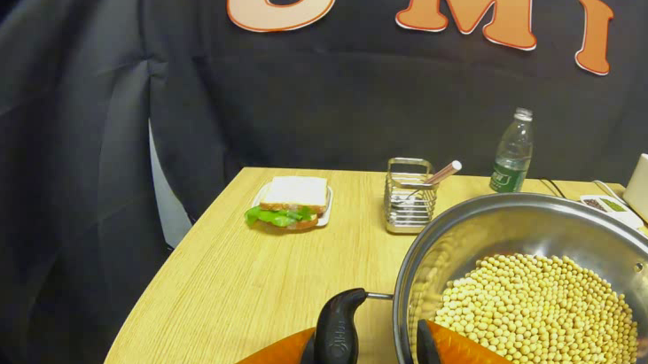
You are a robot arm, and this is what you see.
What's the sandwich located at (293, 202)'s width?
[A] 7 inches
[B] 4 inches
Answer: B
